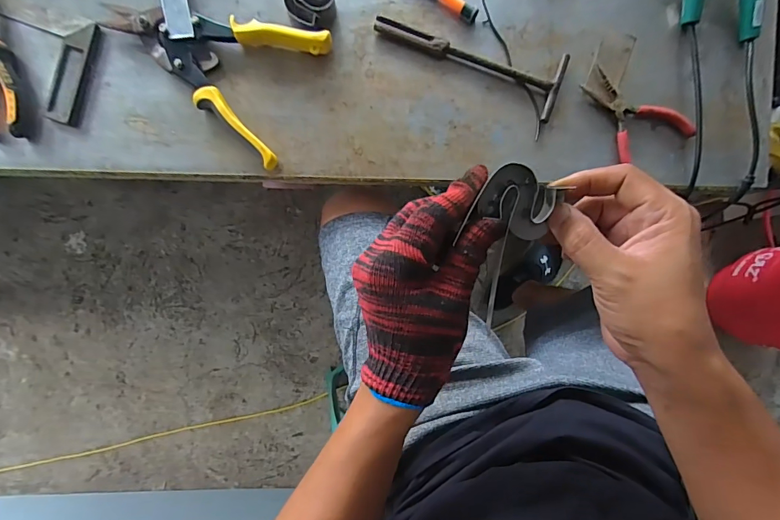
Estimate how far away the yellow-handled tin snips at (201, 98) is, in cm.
45.4
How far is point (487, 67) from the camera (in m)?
0.477
